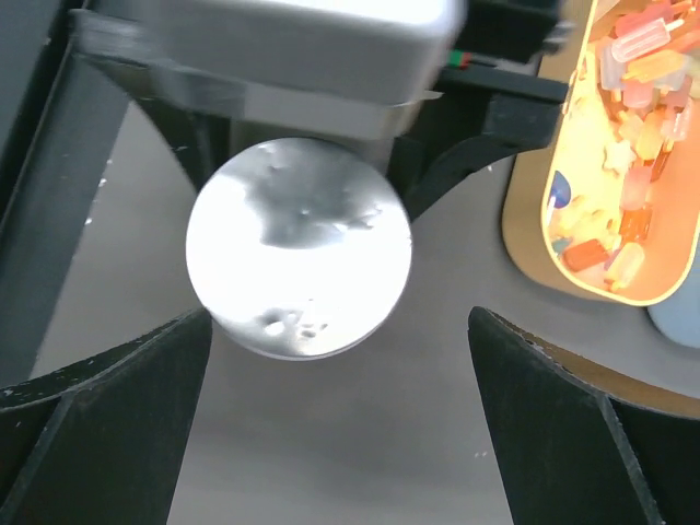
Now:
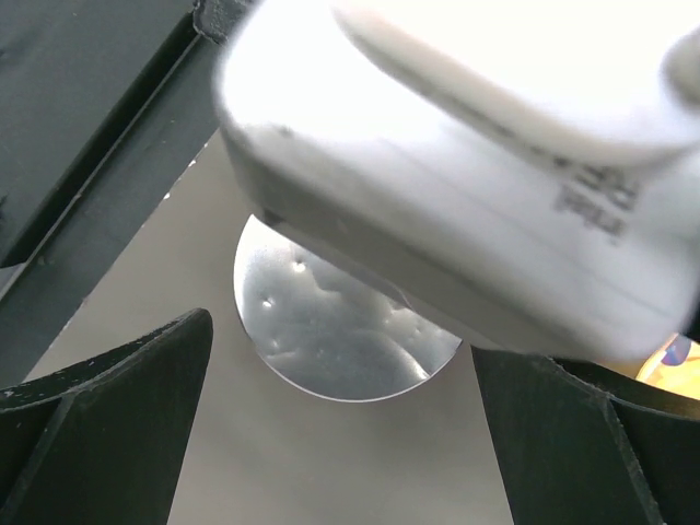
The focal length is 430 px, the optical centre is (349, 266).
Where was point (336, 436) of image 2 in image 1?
[331, 379]
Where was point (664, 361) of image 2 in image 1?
[556, 205]
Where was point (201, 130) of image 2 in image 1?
[99, 154]
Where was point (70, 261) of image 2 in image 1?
[7, 326]
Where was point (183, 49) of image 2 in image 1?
[51, 85]
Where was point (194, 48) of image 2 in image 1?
[61, 82]
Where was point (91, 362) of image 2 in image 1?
on the gripper
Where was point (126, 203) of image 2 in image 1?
[47, 249]
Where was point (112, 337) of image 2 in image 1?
hidden
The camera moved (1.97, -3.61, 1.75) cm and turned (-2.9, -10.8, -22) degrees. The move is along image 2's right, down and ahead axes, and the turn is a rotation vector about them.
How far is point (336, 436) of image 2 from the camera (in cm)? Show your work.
Match in image 1: (331, 379)
Lens distortion: small
With the camera's turn undone = (331, 379) rotated by (2.9, 10.8, 22) degrees = (374, 357)
Shift in y = 357 - 436 = -79 px
Pixels from centre = 357 - 266 = 91 px
Depth = (focal length · move down - pixels from centre · move ahead) / shift = (430 · (-3.61) - 91 · 1.75) / (-79) = (-1552.3 - 159.25) / (-79) = -1711.55 / (-79) = 21.7 cm
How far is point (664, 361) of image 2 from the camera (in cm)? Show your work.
Match in image 1: (556, 205)
Lens distortion: small
With the camera's turn undone = (556, 205) rotated by (2.9, 10.8, 22) degrees = (680, 284)
Shift in y = 284 - 361 = -77 px
Pixels from centre = 284 - 266 = 18 px
Depth = (focal length · move down - pixels from centre · move ahead) / shift = (430 · (-3.61) - 18 · 1.75) / (-77) = (-1552.3 - 31.5) / (-77) = -1583.8 / (-77) = 20.6 cm
